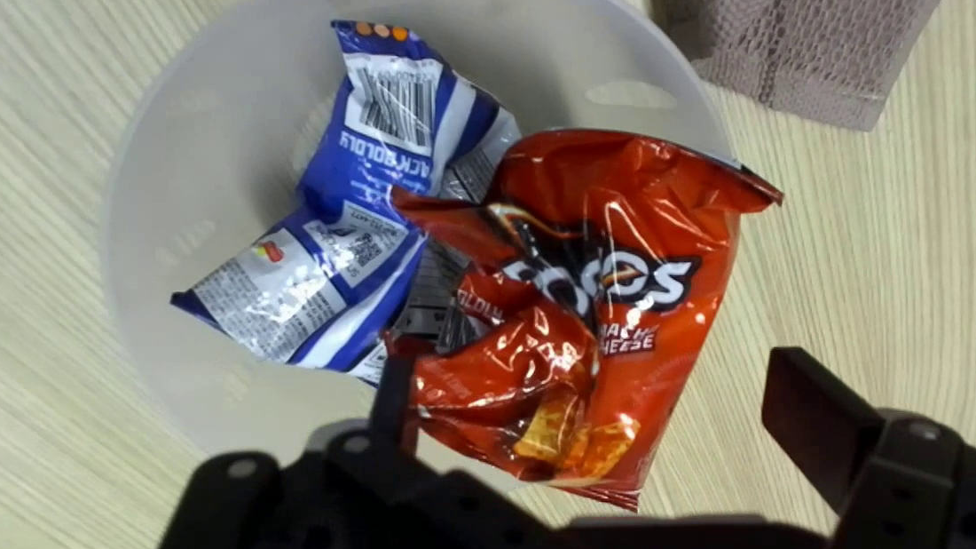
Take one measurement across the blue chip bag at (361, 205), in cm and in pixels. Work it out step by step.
Actual size ≈ 12.0 cm
Endpoints: (271, 360), (445, 62)
Size in the image = √((445 − 271)² + (360 − 62)²) = 345 px
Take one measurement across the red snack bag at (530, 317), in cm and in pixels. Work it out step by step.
Actual size ≈ 11.5 cm
Endpoints: (467, 454), (617, 132)
Size in the image = √((617 − 467)² + (454 − 132)²) = 355 px
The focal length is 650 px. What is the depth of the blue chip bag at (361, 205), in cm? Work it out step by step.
Depth = focal length × actual size ÷ size in the image = 650 × 12.0 ÷ 345 = 22.6 cm
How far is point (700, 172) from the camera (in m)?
0.18
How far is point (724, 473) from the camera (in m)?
0.43
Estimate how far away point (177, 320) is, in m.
0.23
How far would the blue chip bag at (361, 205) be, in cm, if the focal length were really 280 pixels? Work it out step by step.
Depth = focal length × actual size ÷ size in the image = 280 × 12.0 ÷ 345 = 9.7 cm
